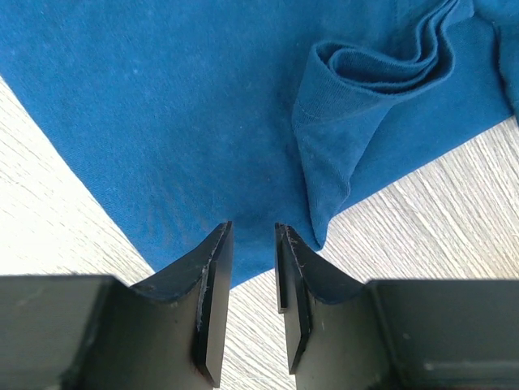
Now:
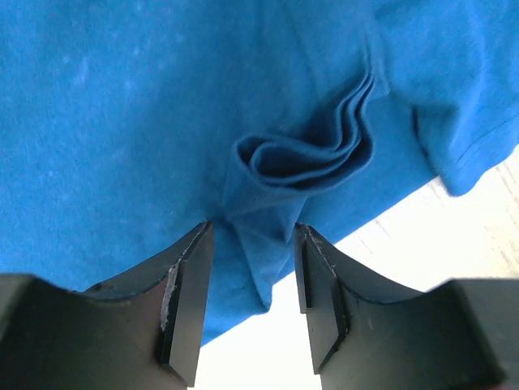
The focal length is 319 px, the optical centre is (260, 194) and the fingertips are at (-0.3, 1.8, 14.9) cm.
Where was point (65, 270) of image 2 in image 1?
[136, 170]
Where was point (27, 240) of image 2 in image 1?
[105, 135]
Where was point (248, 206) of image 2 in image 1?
[320, 115]
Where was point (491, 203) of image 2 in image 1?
out of view
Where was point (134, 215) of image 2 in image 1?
[205, 123]
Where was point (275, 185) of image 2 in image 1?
[353, 85]
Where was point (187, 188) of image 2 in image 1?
[259, 102]
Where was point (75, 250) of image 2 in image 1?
[148, 151]
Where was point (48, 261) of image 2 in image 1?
[121, 159]
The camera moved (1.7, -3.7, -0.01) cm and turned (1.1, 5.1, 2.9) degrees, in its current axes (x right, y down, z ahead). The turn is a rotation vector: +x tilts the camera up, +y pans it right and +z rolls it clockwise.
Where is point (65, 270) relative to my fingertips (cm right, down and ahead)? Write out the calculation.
Same point in image 1: (136, 170)
Lens distortion: small
Without the rotation = (136, 170) rotated by (-1.1, -5.1, -2.9) degrees = (101, 183)
Shift in y = 183 - 270 = -87 px
Pixels from centre = 183 - 194 = -11 px
Depth = (focal length · move down - pixels from centre · move ahead) / shift = (319 · (-3.7) - (-11) · (-0.01)) / (-87) = (-1180.3 - 0.11) / (-87) = -1180.41 / (-87) = 13.6 cm
Right of the camera ≈ -8.5 cm
Down from the camera ≈ 3.3 cm
From the fingertips = (right, down, depth) - fingertips = (-8.5, 3.3, 13.6) - (-0.3, 1.8, 14.9) = (-8.2, 1.5, -1.3) cm
Between the fingers? no
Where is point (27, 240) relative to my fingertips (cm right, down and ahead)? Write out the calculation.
Same point in image 1: (105, 135)
Lens distortion: small
Without the rotation = (105, 135) rotated by (-1.1, -5.1, -2.9) degrees = (66, 148)
Shift in y = 148 - 240 = -92 px
Pixels from centre = 148 - 194 = -46 px
Depth = (focal length · move down - pixels from centre · move ahead) / shift = (319 · (-3.7) - (-46) · (-0.01)) / (-92) = (-1180.3 - 0.46) / (-92) = -1180.76 / (-92) = 12.8 cm
Right of the camera ≈ -9.5 cm
Down from the camera ≈ 1.9 cm
From the fingertips = (right, down, depth) - fingertips = (-9.5, 1.9, 12.8) - (-0.3, 1.8, 14.9) = (-9.2, 0.1, -2.1) cm
Between the fingers? no
